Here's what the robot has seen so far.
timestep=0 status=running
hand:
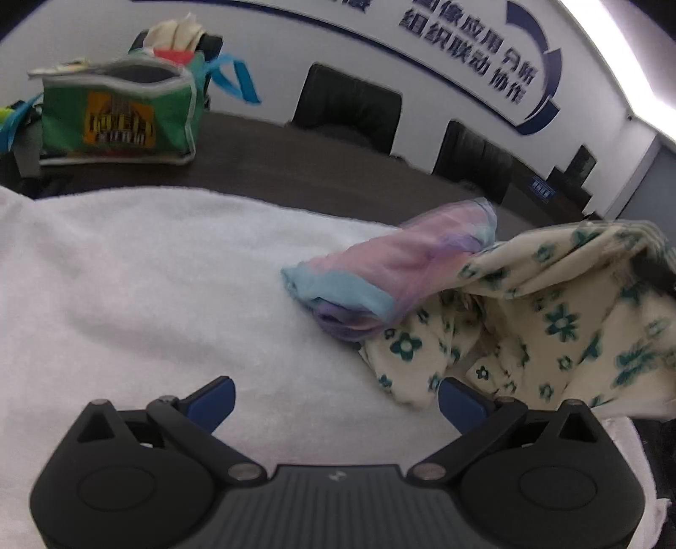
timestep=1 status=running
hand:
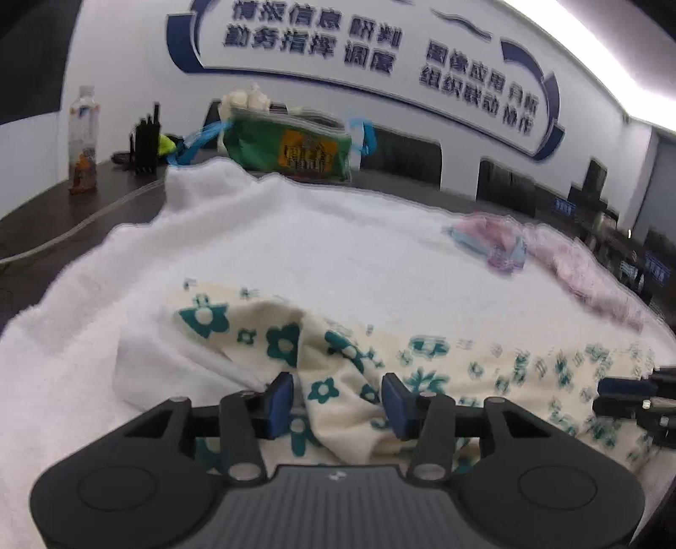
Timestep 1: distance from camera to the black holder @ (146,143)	53.2 centimeters.
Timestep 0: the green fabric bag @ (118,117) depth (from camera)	30.3 centimeters.
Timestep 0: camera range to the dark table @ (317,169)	55.0 centimeters.
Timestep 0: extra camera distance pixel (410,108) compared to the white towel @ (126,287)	192.7 centimeters.
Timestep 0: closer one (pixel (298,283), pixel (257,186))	Pixel (298,283).
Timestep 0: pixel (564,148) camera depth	251.5 centimeters.
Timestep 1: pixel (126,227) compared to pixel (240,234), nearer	Pixel (126,227).
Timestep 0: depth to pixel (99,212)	24.7 centimeters.
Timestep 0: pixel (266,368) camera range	23.0 centimeters.
